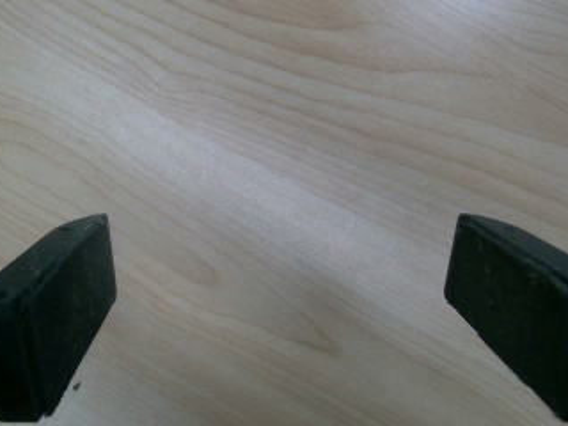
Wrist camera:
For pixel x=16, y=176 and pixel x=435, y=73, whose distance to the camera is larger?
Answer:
pixel x=435, y=73
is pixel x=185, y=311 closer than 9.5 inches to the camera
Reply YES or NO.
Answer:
YES.
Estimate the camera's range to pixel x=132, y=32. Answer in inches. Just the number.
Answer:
6.3
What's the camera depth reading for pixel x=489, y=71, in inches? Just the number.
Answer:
6.9
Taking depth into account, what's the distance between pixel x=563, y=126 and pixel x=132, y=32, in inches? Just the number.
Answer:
7.4
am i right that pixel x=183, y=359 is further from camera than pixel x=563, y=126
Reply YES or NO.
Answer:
NO.
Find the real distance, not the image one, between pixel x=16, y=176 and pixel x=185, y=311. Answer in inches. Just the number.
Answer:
3.3
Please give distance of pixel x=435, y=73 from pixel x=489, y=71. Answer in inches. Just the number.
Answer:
0.9
